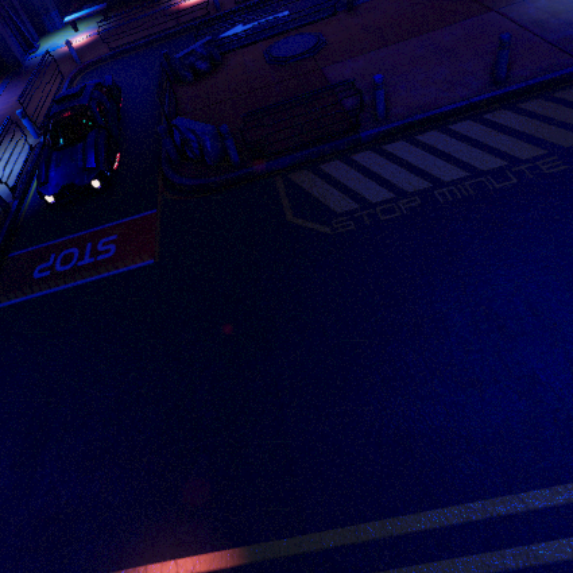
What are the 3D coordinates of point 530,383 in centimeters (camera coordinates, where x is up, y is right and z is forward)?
(-125, 316, 615)

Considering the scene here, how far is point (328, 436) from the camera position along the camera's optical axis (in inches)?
244

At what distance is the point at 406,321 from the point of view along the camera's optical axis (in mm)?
7060

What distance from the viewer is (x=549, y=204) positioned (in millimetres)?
7935

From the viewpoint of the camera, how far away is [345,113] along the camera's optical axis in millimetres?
10761

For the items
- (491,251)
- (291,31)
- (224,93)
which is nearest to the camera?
(491,251)

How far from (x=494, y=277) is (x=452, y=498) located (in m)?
3.44

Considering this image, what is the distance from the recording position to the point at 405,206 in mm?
8609

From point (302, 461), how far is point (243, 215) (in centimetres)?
537

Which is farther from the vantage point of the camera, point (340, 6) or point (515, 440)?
point (340, 6)

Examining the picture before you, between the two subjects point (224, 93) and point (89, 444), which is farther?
point (224, 93)

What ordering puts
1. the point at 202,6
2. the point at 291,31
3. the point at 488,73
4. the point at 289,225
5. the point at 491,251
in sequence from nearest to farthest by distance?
the point at 491,251
the point at 289,225
the point at 488,73
the point at 291,31
the point at 202,6

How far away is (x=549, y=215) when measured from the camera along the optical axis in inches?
307

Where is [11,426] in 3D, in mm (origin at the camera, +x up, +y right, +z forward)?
(-2455, -4842, 7271)

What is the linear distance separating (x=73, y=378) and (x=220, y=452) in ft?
10.8

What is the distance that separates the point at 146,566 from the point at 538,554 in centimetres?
453

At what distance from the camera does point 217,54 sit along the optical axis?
14180 mm

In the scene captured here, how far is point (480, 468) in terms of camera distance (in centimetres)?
564

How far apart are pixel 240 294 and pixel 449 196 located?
4418mm

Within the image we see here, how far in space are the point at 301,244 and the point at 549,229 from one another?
13.6ft

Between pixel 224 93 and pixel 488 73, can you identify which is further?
pixel 224 93

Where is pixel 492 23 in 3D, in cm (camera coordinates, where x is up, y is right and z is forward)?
(716, 554, 1193)

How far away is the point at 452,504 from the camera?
17.9 ft
